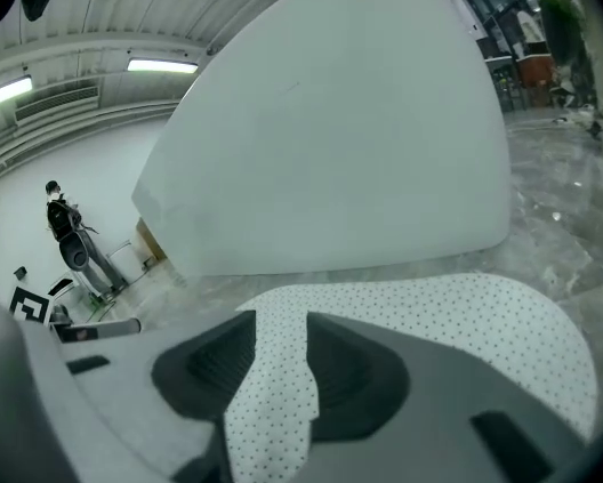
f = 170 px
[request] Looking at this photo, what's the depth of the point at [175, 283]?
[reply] 78 centimeters
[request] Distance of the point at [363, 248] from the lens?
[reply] 34 centimeters
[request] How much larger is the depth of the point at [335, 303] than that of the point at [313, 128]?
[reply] 7 centimeters
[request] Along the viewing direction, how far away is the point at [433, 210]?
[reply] 25 centimeters
